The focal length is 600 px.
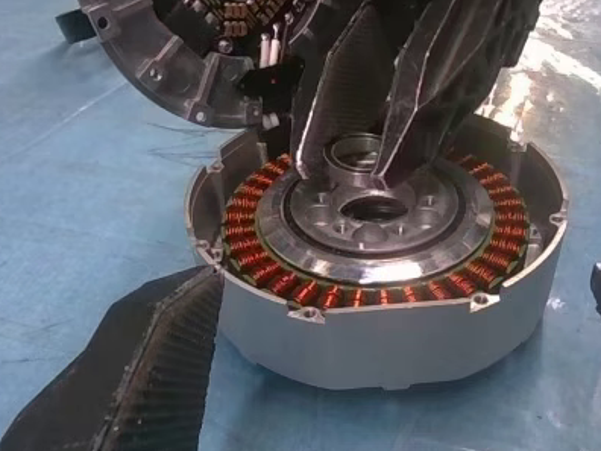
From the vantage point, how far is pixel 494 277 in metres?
0.127

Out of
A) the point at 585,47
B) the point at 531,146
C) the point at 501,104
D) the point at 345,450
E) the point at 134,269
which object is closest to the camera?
the point at 345,450

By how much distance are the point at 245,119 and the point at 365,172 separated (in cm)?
3.8

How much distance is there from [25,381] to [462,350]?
10.6 cm

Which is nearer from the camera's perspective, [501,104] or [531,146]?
[531,146]

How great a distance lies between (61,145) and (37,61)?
0.103m

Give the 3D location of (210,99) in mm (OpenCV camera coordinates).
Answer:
(-24, -34, 162)

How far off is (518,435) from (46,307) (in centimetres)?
12.9

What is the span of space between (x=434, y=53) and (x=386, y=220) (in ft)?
0.132

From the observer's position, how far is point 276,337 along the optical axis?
0.417 feet

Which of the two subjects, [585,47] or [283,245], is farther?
[585,47]

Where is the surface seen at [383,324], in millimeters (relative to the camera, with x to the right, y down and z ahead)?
(16, 19, 116)

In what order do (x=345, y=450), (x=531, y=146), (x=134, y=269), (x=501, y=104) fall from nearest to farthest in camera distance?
1. (x=345, y=450)
2. (x=531, y=146)
3. (x=134, y=269)
4. (x=501, y=104)

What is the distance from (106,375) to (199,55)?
10.8 centimetres

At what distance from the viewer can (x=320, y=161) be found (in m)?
0.156

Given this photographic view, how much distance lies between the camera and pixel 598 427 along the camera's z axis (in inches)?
4.99

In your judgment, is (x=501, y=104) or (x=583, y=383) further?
(x=501, y=104)

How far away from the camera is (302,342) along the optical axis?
12.4 cm

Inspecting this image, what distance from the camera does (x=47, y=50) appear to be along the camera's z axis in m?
0.338

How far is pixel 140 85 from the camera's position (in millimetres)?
151

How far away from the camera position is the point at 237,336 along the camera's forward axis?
138mm

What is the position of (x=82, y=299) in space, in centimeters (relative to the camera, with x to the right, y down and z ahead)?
(-6.1, 2.1, 17.4)

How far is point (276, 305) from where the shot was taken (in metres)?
0.120
